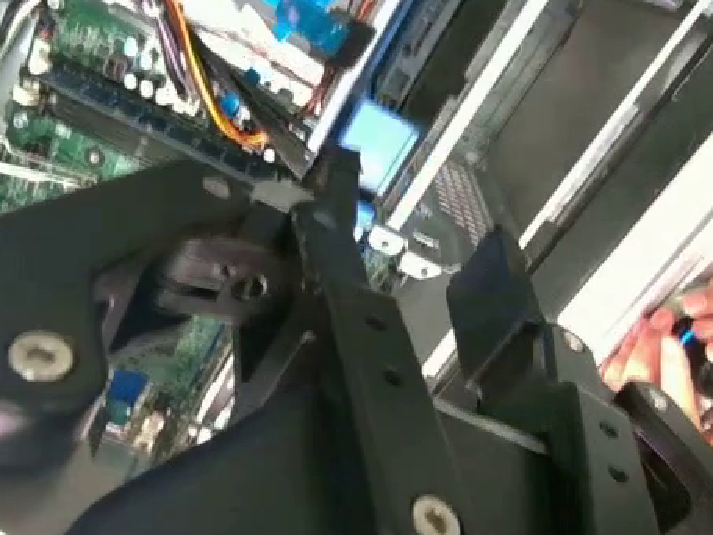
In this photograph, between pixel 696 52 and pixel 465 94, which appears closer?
pixel 696 52

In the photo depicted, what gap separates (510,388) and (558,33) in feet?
0.902

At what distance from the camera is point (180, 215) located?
3.75 inches

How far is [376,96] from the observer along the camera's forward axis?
0.202 m

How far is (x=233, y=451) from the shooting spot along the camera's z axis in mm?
68

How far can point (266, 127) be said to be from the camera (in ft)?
0.937

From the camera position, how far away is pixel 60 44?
1.079 ft

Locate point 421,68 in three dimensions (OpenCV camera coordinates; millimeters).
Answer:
(21, -64, 198)

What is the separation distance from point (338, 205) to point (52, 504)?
7.3 cm

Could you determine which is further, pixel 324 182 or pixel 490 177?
pixel 490 177

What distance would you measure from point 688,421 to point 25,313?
106mm

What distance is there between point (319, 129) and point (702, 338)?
1.000 ft

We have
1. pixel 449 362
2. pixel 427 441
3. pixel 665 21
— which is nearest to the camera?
pixel 427 441

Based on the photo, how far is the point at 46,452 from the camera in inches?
2.50

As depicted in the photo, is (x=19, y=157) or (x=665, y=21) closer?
(x=665, y=21)

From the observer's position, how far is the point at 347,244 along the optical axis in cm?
10.8

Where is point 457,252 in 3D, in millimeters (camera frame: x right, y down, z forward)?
(39, -6, 241)

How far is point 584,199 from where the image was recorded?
0.655ft

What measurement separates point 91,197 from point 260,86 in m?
0.221

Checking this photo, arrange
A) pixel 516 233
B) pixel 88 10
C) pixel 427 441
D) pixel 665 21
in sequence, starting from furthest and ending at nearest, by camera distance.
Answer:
pixel 88 10 → pixel 516 233 → pixel 665 21 → pixel 427 441

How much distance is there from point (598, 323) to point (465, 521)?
40.4 cm

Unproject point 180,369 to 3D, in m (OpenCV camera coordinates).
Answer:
(-0.123, 0.071, 0.438)

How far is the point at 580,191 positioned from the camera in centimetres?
20.1
